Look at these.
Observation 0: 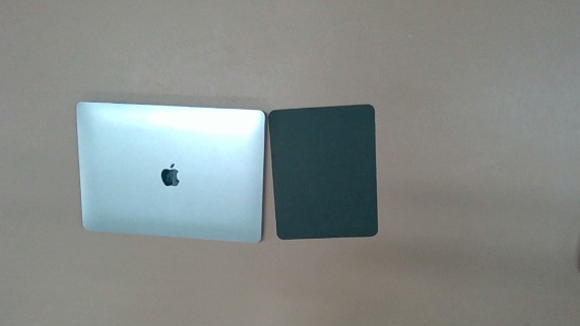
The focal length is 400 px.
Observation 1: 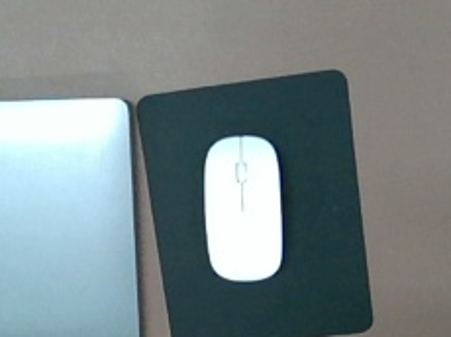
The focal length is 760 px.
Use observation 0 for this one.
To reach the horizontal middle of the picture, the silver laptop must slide right.
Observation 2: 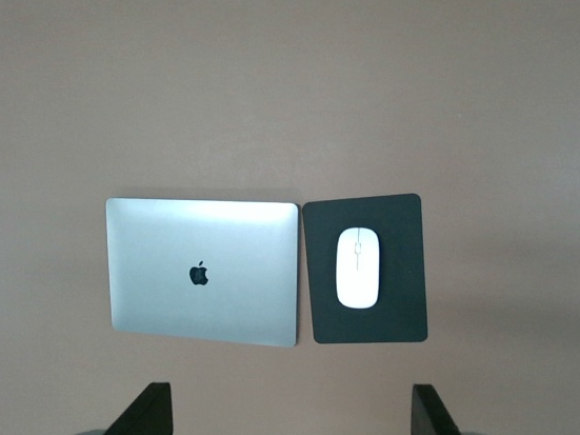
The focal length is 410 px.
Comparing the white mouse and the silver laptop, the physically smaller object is the white mouse.
